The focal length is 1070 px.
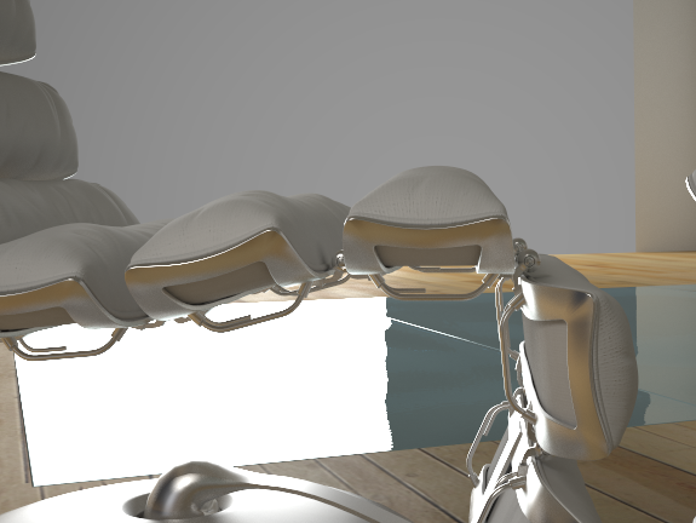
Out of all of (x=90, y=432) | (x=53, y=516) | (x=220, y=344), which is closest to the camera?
(x=53, y=516)

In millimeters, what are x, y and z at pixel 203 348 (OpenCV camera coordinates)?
(-361, 216, 2780)

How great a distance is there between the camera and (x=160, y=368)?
245 cm

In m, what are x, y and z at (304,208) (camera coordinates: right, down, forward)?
(-0.04, -0.05, 0.99)

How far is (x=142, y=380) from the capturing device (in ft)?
7.50

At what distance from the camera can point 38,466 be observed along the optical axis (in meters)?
1.56

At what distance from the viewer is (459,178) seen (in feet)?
2.69

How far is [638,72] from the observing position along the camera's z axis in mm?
7455

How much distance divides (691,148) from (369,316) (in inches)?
193

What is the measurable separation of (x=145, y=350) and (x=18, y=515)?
5.31 ft

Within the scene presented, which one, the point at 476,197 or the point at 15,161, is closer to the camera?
the point at 476,197

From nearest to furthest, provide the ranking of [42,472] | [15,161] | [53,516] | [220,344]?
[53,516] < [15,161] < [42,472] < [220,344]

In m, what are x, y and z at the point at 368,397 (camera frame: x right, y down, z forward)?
(0.04, 0.25, 2.04)

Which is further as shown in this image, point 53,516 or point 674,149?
point 674,149

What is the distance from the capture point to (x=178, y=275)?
2.67ft

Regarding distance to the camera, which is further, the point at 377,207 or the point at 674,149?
the point at 674,149

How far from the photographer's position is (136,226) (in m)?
1.11

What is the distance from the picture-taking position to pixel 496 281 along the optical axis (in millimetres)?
4913

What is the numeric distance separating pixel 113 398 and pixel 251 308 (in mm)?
1729

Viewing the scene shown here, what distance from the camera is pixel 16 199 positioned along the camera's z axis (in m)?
1.03

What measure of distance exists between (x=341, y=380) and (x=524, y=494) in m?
1.37

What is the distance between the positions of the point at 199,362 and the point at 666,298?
2.09 meters

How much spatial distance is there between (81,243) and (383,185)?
0.81 ft
